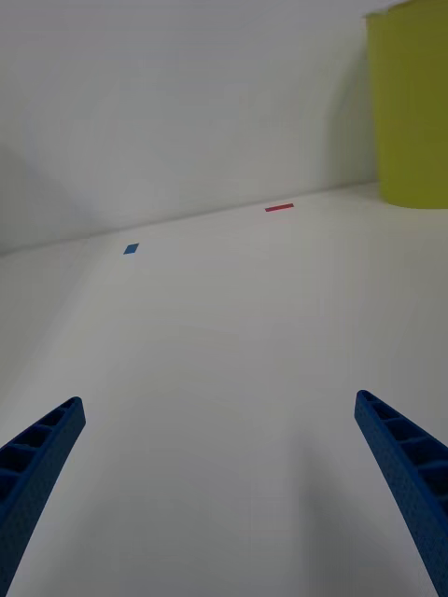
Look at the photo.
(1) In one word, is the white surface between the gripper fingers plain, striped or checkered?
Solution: Plain
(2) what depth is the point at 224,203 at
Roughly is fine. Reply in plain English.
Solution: The distance from the camera to the point at 224,203 comes out to 63 cm.
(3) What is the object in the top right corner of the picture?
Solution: A yellow-green, bin-like container
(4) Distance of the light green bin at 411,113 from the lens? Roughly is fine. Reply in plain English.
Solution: The light green bin at 411,113 lies at roughly 43 cm from the camera.
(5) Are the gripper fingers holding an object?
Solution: No, nothing
